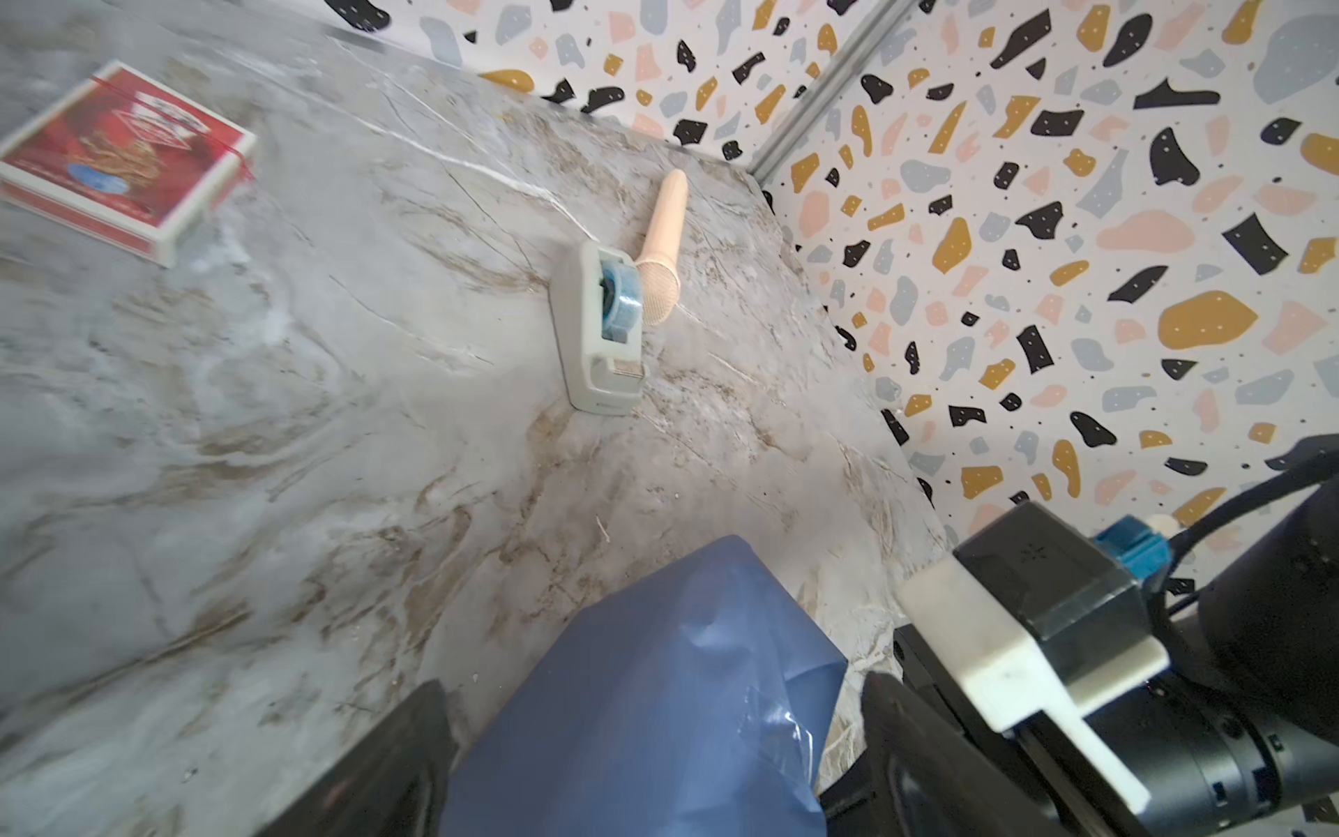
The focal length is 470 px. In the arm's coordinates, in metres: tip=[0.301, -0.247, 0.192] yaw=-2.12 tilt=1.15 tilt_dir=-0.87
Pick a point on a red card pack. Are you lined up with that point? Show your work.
Red card pack: at (123, 164)
Where the gripper would land, going straight down: (438, 751)
Error right in the image ~ -0.199 m
Error up in the image ~ 0.218 m
Image right, in the arm's axes = (cos(yaw), sin(yaw)) = (cos(-2.12), sin(-2.12)) = (-0.522, -0.853)
Image up, in the arm's axes = (-sin(yaw), cos(yaw)) = (0.853, -0.522)
Move = error right * image right + error up * image up = -0.199 * (-0.522, -0.853) + 0.218 * (0.853, -0.522) = (0.290, 0.056) m
New position = tip + move = (0.301, -0.247) + (0.290, 0.056) = (0.591, -0.191) m
Distance to move = sqrt(0.290**2 + 0.056**2) = 0.295 m
Lined up (within 0.02 m)? 0.295 >= 0.02, so no
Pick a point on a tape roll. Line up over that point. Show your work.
Tape roll: at (621, 280)
Where the gripper would land, going straight down: (438, 751)
Error right in the image ~ 0.044 m
Error up in the image ~ 0.263 m
Image right, in the arm's axes = (cos(yaw), sin(yaw)) = (cos(-2.12), sin(-2.12)) = (-0.522, -0.853)
Image up, in the arm's axes = (-sin(yaw), cos(yaw)) = (0.853, -0.522)
Move = error right * image right + error up * image up = 0.044 * (-0.522, -0.853) + 0.263 * (0.853, -0.522) = (0.201, -0.175) m
New position = tip + move = (0.301, -0.247) + (0.201, -0.175) = (0.502, -0.422) m
Distance to move = sqrt(0.201**2 + (-0.175)**2) = 0.267 m
Lined up to begin with (within 0.02 m)? 0.267 >= 0.02, so no
